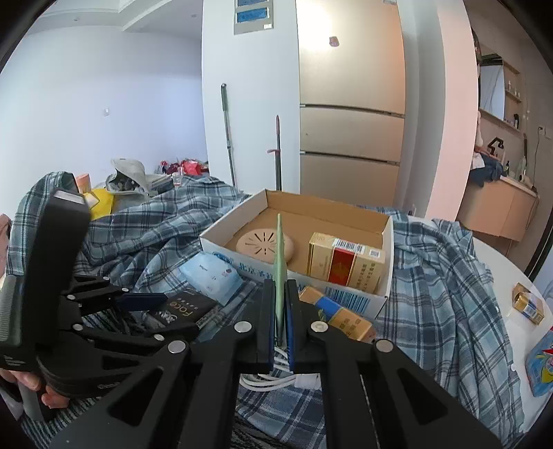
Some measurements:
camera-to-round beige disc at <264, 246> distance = 29.2 cm
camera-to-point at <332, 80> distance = 78.8 cm
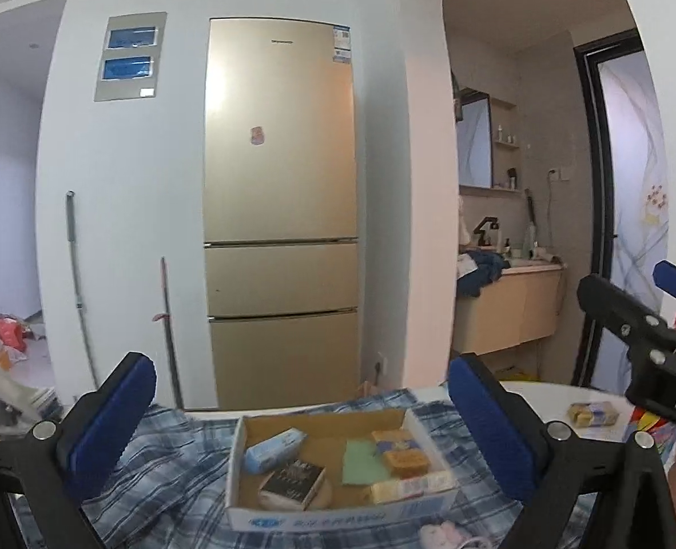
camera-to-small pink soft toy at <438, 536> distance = 25.8 cm
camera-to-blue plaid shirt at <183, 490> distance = 31.6 cm
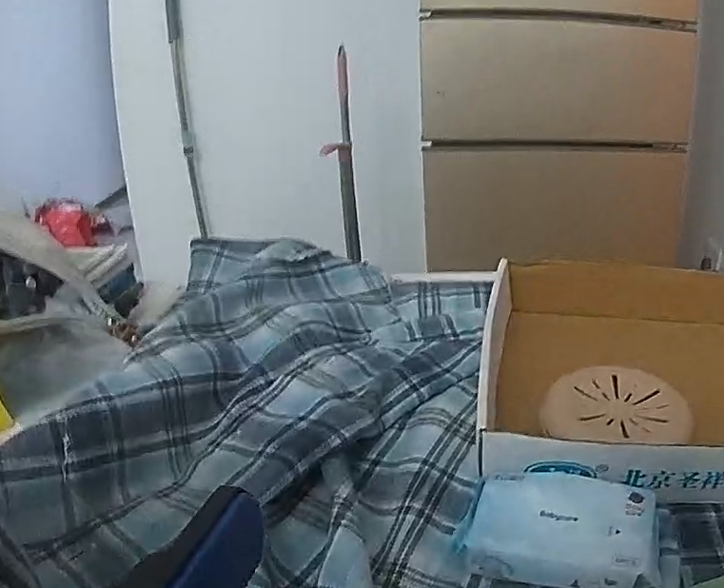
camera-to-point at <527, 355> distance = 35.5 cm
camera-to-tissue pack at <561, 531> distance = 20.1 cm
